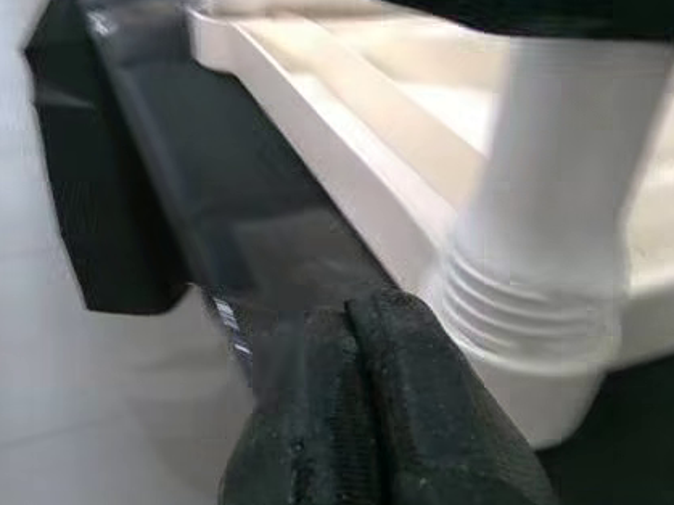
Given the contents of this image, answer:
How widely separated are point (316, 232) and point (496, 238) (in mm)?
145

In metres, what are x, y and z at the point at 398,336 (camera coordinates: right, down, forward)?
(0.007, 0.010, 0.079)

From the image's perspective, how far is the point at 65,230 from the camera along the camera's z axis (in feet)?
2.728

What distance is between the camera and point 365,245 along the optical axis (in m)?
0.298

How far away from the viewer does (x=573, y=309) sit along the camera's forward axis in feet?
0.545

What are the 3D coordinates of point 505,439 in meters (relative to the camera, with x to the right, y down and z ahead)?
(0.017, 0.019, 0.066)

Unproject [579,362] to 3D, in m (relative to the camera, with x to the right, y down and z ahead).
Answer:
(0.065, 0.030, 0.176)

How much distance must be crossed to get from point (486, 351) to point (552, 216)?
4.1 centimetres

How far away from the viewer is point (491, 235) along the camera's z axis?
167 mm

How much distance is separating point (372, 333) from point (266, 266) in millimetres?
201

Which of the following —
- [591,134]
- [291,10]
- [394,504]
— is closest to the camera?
[394,504]

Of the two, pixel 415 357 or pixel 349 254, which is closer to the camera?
pixel 415 357

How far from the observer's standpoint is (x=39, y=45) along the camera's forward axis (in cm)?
70.0

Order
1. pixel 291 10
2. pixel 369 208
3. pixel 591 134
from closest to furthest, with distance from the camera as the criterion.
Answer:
pixel 591 134 < pixel 369 208 < pixel 291 10

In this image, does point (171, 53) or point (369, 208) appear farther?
point (171, 53)

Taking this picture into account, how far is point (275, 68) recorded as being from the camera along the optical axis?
357 mm

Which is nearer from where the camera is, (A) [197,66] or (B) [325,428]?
(B) [325,428]

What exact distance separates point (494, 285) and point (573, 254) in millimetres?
20

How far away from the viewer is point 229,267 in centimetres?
27.5

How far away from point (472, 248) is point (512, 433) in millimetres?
108

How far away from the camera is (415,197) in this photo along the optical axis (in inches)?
10.20

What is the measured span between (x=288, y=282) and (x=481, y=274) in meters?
0.117

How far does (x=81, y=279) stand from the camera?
889mm
